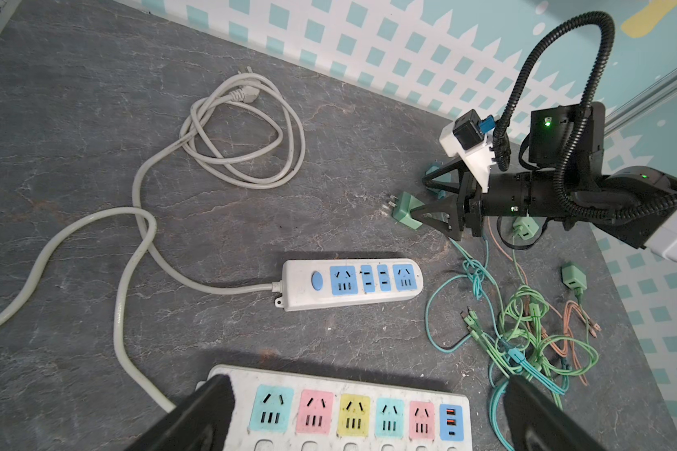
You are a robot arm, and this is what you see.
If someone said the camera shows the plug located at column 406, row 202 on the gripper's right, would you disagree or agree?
agree

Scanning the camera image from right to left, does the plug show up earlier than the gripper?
yes

